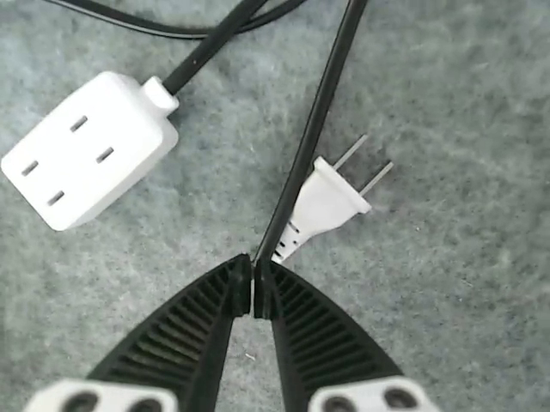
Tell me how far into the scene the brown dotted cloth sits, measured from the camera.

I can't tell, because I don't see any brown dotted cloth.

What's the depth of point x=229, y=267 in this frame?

11.8cm

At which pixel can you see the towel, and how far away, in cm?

I don't see the towel anywhere in the frame.

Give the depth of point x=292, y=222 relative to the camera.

13.4cm

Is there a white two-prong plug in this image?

yes

